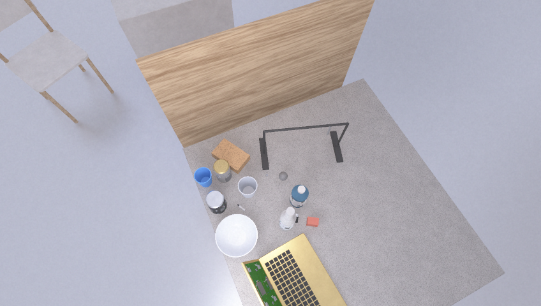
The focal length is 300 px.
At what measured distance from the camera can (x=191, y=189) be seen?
229.0 cm

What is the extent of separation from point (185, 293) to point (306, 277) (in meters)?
1.167

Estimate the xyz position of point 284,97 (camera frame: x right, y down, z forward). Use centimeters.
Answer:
(8.0, -30.6, 168.1)

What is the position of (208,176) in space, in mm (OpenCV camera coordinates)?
(-272, 106, 1337)

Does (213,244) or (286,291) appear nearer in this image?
(286,291)

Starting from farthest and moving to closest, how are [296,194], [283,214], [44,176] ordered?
[44,176]
[296,194]
[283,214]

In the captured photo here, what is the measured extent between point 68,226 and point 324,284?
192.2cm

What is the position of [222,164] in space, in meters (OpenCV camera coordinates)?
(-0.198, 0.046, 1.243)

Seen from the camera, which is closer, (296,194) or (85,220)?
(296,194)

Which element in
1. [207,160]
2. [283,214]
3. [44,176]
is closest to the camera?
[283,214]

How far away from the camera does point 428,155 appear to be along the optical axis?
245.0 centimetres

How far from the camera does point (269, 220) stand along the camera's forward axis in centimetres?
127.2

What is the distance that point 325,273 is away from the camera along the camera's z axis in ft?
3.869

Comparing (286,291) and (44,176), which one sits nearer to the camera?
(286,291)

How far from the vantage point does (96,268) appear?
2.045m

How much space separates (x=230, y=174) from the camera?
130.6 centimetres

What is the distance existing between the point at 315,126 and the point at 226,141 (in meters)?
0.417

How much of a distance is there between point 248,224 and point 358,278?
481 mm

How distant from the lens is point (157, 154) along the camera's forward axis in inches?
94.63

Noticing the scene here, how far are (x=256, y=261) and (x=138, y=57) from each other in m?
1.860

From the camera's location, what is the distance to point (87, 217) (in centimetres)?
218.5

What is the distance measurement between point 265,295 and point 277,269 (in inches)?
6.70

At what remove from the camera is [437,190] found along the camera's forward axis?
4.411 ft
